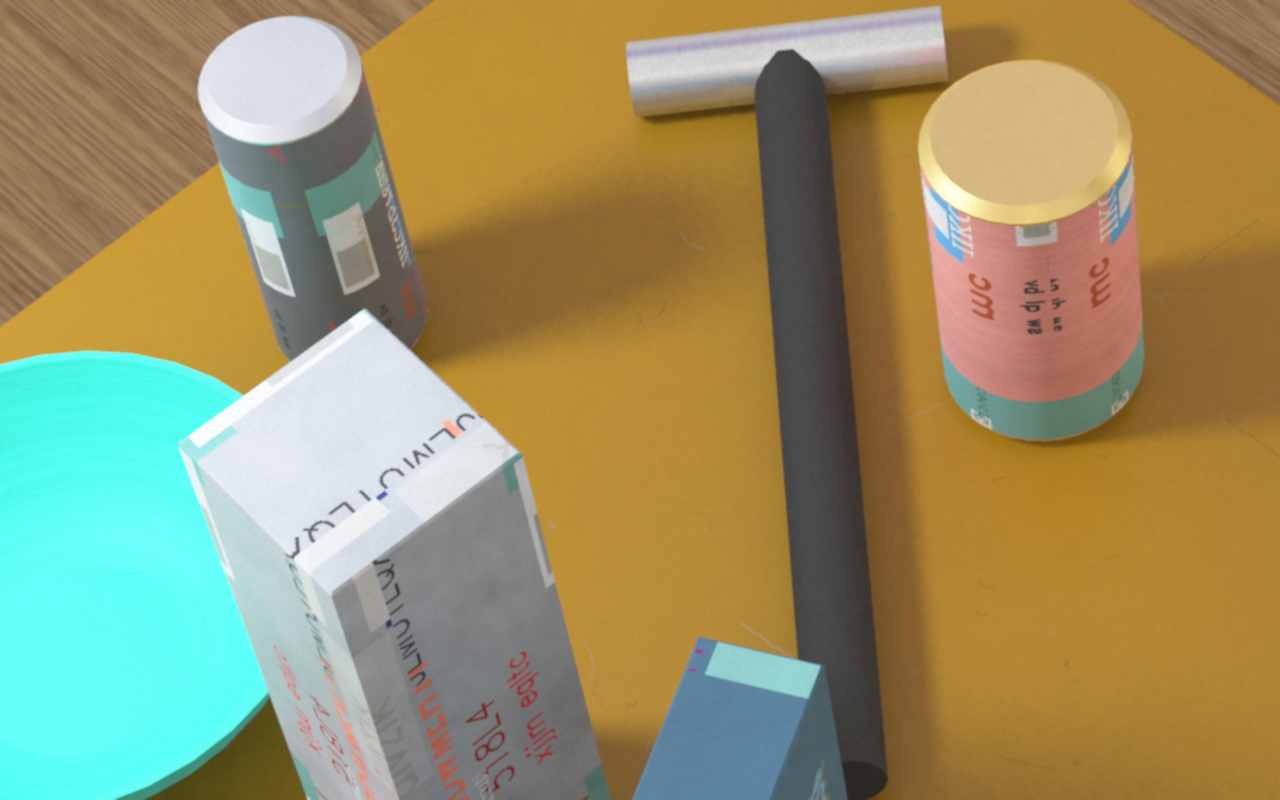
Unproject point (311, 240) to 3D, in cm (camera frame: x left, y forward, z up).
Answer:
(10.7, 139.2, 5.2)

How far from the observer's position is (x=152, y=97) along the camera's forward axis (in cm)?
282.1

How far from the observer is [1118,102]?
1.333m

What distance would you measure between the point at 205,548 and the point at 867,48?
0.289 metres

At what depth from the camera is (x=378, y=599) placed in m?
1.154

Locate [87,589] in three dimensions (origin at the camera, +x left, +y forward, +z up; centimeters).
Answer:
(18.2, 141.5, -6.2)

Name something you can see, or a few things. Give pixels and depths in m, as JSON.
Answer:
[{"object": "hammer", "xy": [809, 309], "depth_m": 1.418}]

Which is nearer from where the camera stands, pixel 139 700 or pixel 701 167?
pixel 139 700

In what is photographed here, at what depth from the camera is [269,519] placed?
3.790 feet

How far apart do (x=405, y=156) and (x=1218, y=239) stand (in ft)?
0.944

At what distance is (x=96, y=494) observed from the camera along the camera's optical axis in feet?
4.681

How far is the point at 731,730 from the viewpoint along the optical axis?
3.775 ft

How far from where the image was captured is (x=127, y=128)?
2.808m

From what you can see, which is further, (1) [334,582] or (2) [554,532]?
(2) [554,532]

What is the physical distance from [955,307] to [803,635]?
11.6cm

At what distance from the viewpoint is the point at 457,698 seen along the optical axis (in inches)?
47.66

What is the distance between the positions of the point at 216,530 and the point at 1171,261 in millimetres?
392

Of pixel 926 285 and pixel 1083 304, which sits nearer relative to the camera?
pixel 1083 304
